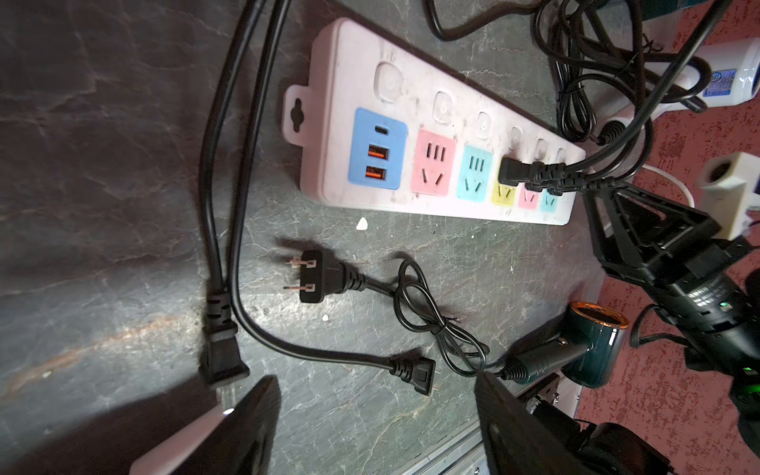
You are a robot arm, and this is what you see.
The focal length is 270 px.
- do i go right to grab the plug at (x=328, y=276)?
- No.
